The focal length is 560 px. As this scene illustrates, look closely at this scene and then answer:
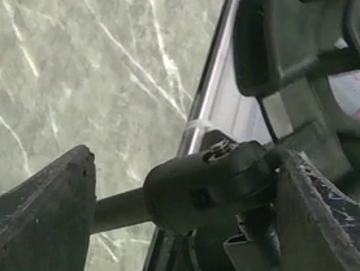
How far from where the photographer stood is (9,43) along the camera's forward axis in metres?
0.410

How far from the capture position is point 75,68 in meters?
0.442

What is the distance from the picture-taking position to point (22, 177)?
397mm

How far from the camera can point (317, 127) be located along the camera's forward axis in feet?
0.534

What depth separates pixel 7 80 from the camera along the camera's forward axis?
40.3 cm

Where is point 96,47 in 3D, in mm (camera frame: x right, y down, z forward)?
(-67, -72, 459)

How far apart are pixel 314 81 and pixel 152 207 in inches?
2.47

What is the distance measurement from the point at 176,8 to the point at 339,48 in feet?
1.245

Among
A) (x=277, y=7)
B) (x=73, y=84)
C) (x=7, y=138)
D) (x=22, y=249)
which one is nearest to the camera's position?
(x=22, y=249)

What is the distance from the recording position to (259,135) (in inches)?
22.02

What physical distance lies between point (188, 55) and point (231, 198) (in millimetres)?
384

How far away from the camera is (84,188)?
13.9 cm

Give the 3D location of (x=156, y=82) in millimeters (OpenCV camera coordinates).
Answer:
(-20, -47, 493)

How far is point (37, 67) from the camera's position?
1.378 feet

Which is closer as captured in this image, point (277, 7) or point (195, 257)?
point (277, 7)

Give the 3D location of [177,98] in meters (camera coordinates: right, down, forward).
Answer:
(-0.002, -0.034, 0.504)

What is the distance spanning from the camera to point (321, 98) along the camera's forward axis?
167 millimetres

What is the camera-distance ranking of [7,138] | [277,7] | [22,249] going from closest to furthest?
[22,249] < [277,7] < [7,138]

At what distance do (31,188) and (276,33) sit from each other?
0.087 metres

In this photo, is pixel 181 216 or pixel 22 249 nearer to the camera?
pixel 22 249

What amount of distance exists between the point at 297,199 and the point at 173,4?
437mm

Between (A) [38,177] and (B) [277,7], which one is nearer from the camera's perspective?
(A) [38,177]

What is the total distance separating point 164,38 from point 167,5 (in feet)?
0.114
